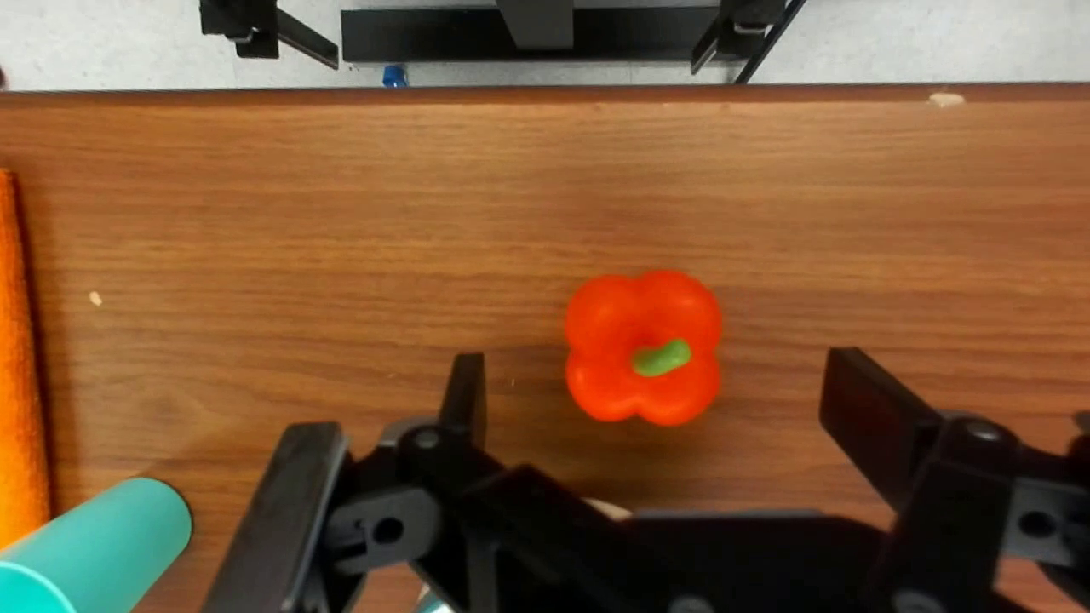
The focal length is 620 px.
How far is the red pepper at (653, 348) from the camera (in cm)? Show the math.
Physical span ≈ 4.2 cm
Edges: (570, 348), (715, 348)
Span in pixels = 715 - 570 = 145 px
Distance from the camera = focal length * physical span / span in pixels = 620 * 4.2 / 145 = 18.0 cm
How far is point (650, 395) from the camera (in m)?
0.178
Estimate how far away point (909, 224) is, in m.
0.223
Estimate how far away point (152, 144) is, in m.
0.236
